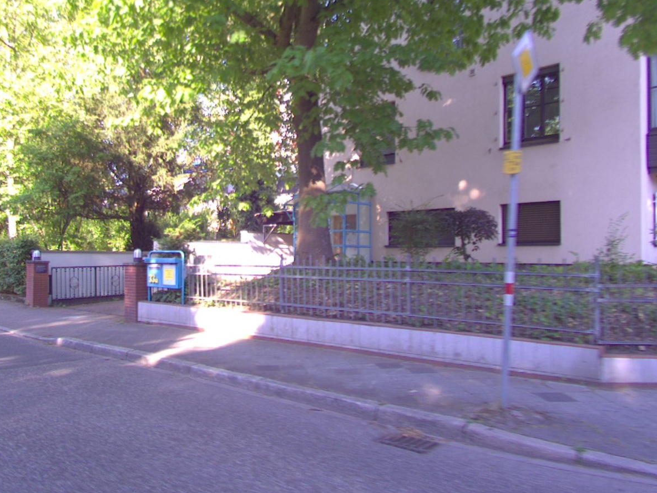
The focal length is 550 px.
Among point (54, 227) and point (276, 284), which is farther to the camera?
point (54, 227)

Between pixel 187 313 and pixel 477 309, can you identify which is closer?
pixel 477 309

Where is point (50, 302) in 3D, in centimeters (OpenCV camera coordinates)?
(-761, 151, 1433)

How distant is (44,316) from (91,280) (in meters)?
3.65

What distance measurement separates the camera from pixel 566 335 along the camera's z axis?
6562 millimetres

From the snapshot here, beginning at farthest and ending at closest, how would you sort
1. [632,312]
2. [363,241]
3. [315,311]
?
1. [363,241]
2. [315,311]
3. [632,312]

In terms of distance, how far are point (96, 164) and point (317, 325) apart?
11145 millimetres

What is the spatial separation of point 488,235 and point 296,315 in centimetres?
592

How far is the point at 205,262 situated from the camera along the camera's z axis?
9.88 m

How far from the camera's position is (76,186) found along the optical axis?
15126 millimetres

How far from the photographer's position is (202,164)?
20958 millimetres

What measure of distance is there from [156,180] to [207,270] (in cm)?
964

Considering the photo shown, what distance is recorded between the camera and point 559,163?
46.1 ft

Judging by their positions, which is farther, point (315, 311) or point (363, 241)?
point (363, 241)

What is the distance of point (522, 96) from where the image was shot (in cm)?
523

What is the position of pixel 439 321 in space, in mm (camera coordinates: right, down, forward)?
(1401, 936, 7398)

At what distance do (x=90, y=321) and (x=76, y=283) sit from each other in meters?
4.38

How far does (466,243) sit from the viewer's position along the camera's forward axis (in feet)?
50.7

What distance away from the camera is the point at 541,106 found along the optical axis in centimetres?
1451

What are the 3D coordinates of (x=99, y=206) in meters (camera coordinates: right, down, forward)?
(-7.73, -1.31, 17.83)

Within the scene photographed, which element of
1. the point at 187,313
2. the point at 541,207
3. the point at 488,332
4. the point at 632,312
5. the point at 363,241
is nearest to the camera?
the point at 488,332

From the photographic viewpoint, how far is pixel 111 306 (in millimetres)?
13933

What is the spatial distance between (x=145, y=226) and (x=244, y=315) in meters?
12.0
